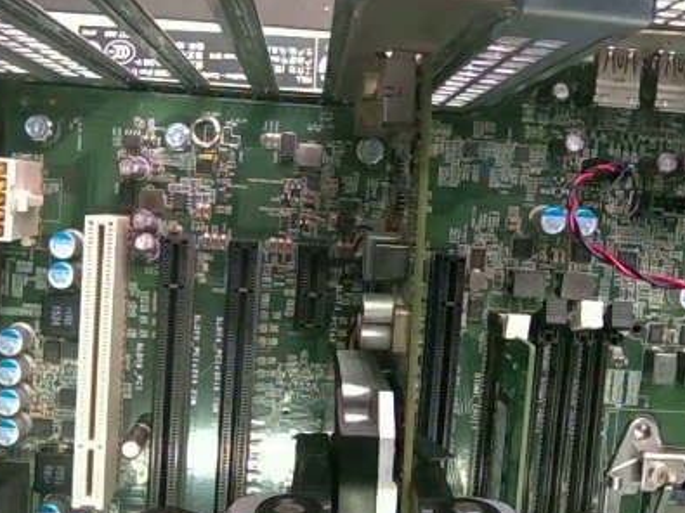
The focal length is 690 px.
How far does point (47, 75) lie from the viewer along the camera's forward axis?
18.8 centimetres

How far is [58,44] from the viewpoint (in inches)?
5.86

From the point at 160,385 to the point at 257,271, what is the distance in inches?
1.81

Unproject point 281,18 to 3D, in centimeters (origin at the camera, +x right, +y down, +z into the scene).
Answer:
(-1.1, -4.3, 12.1)

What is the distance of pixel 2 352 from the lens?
0.20 m

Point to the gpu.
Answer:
(368, 449)

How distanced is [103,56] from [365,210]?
0.09m

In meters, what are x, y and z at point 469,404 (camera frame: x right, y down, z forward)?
(0.040, 0.046, 0.215)

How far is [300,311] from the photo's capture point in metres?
0.21

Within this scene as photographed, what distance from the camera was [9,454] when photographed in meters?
0.21

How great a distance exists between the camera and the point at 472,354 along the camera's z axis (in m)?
0.21

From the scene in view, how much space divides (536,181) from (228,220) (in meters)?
0.10

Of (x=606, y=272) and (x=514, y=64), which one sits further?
(x=606, y=272)

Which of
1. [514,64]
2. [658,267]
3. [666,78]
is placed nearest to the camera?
[514,64]

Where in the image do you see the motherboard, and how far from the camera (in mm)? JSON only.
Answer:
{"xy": [250, 200], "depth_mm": 208}

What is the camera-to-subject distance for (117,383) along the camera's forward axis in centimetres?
20.5

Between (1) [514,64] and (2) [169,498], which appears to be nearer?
(1) [514,64]

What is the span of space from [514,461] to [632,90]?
0.385 ft

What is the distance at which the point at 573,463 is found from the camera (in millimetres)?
218
